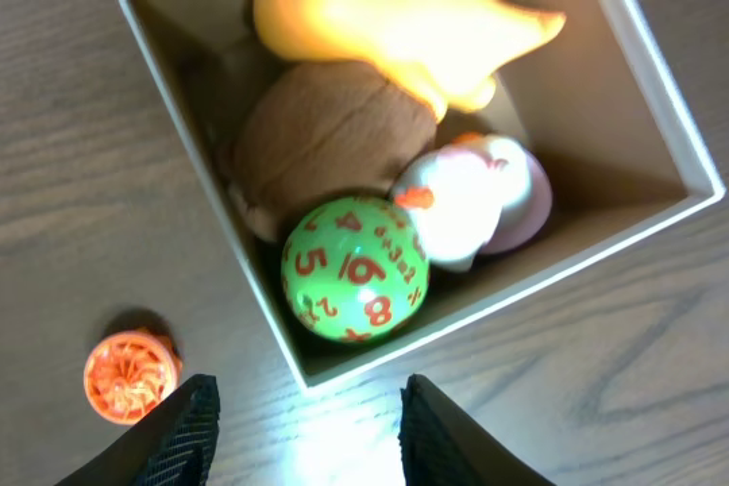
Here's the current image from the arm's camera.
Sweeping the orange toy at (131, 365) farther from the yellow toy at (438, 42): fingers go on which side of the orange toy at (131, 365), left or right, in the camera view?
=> right
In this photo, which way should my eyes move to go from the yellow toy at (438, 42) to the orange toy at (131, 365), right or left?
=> left
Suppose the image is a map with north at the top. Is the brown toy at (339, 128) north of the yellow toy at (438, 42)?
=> no
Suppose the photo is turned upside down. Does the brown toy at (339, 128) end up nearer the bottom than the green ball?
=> yes
